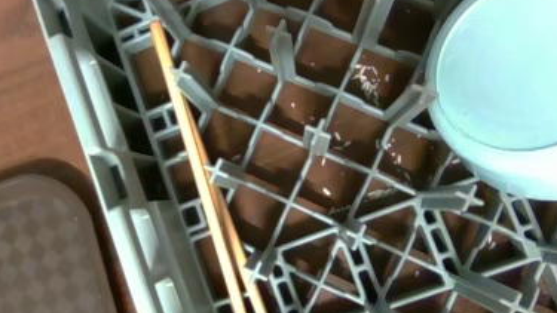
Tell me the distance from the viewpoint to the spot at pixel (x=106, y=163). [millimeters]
Close to 242mm.
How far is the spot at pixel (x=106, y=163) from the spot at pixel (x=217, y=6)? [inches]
That's roughly 6in.
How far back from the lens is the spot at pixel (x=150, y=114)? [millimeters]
Maybe 318mm.
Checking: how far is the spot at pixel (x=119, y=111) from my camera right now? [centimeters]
The spot at pixel (x=119, y=111) sits about 29cm away.
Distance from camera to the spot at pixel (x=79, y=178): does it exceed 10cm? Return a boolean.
True
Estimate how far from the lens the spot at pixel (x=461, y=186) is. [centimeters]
About 29cm.
